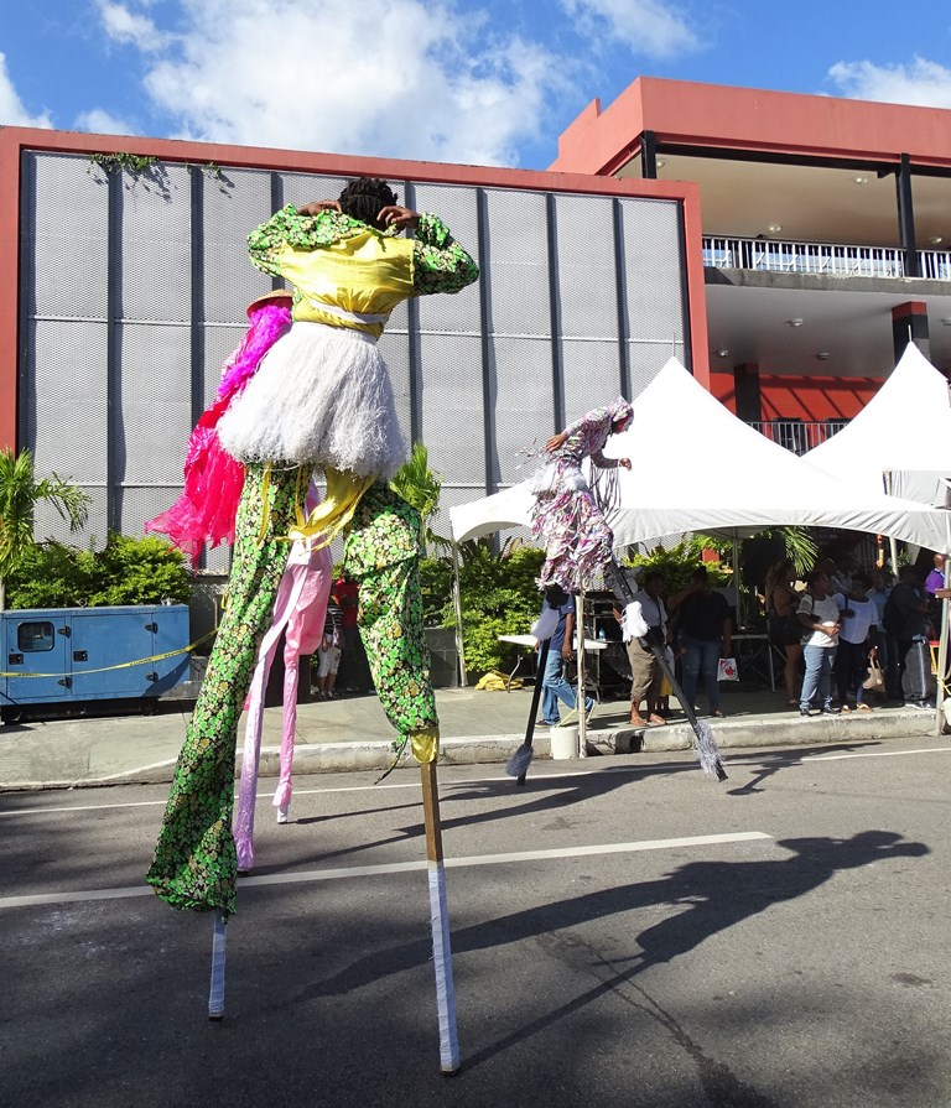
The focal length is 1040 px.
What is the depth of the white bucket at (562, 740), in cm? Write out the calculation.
Endpoints: (563, 724), (563, 760)
Physical size ≈ 30.9 cm
Apparent size = 760 - 724 = 36 px
Distance = focal length * physical size / apparent size = 1040 * 30.9 / 36 = 892.7 cm
